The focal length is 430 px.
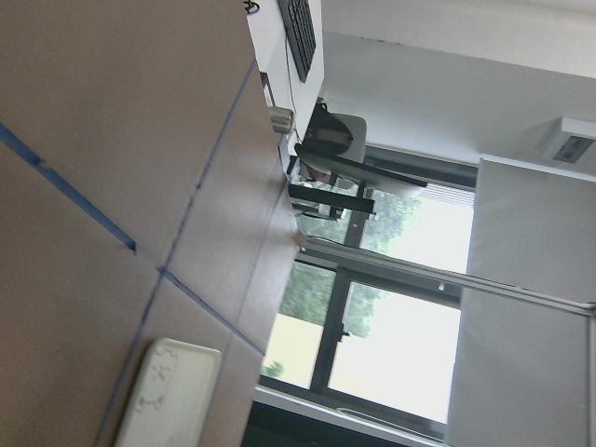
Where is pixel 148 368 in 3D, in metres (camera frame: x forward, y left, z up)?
(0.625, 0.216, -0.206)

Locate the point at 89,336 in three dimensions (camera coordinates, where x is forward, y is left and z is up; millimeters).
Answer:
(481, 232, -123)

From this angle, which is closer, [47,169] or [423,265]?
[47,169]

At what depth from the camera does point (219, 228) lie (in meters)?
0.777

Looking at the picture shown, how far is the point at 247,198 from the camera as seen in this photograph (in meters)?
0.892

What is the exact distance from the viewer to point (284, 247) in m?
1.301

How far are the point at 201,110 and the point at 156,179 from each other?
0.441 feet

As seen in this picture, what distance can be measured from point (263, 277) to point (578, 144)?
2206 millimetres

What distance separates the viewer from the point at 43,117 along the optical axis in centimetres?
35.5

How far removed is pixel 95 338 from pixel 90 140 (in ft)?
0.742

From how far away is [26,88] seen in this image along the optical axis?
0.334 meters

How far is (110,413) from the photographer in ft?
1.823

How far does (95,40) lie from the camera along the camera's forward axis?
39.1 centimetres

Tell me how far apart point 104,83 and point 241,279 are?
61.2 centimetres

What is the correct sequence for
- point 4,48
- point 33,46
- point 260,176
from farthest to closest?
point 260,176, point 33,46, point 4,48

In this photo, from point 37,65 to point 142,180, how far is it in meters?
0.189

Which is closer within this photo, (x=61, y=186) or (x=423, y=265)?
(x=61, y=186)

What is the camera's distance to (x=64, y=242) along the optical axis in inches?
16.24

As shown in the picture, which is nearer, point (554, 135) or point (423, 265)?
point (423, 265)

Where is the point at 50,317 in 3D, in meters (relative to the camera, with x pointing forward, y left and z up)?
(0.415, 0.238, -0.088)

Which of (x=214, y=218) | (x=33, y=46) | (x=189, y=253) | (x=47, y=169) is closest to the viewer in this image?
(x=33, y=46)

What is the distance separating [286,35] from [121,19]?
2.652 feet

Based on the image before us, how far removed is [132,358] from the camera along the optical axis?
1.908ft
